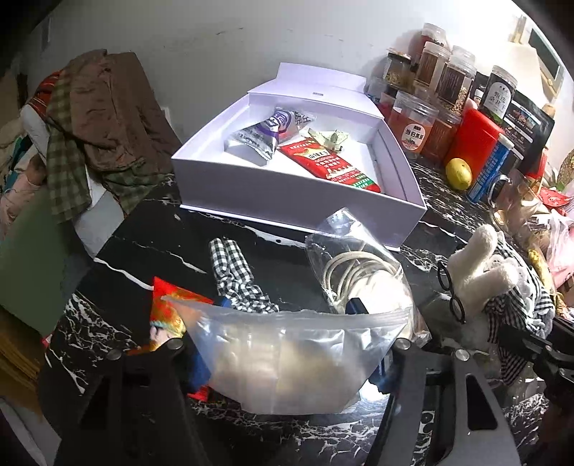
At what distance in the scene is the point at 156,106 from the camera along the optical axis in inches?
22.40

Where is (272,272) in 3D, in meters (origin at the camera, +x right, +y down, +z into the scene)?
(-0.011, 0.024, 0.172)

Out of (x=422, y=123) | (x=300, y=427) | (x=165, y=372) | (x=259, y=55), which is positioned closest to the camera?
(x=165, y=372)

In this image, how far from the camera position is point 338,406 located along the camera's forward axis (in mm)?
69

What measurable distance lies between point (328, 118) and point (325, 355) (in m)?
0.341

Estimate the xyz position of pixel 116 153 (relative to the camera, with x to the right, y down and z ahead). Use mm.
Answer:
(-503, -263, 470)

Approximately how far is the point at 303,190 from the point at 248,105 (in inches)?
9.50

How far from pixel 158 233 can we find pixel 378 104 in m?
0.468

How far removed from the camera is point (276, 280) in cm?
16.9

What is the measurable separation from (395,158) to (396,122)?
147mm

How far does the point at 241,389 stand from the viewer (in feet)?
0.216

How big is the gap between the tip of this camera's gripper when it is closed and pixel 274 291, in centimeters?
3.3

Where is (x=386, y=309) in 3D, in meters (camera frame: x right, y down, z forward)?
(0.069, 0.046, 0.135)

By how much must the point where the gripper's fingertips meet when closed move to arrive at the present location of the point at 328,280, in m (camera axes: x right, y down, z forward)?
(0.031, -0.007, 0.027)

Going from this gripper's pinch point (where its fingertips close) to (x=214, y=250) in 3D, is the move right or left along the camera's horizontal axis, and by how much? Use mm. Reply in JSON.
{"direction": "left", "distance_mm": 50}

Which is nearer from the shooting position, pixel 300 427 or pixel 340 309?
pixel 300 427

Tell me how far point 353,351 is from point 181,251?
157 millimetres

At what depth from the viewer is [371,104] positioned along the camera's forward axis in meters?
0.341

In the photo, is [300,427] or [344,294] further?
[344,294]

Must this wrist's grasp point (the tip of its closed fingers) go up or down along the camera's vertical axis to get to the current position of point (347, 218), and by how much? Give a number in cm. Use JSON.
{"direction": "up", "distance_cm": 5.1}

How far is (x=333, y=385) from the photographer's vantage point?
67 mm

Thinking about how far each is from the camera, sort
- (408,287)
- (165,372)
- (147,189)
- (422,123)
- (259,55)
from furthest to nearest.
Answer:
(147,189) > (259,55) > (422,123) > (408,287) > (165,372)

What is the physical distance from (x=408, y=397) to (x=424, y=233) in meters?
0.223

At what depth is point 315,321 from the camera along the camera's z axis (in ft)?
0.248

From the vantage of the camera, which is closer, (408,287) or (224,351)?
(224,351)

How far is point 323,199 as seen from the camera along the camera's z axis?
170 mm

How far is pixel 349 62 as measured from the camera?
0.402m
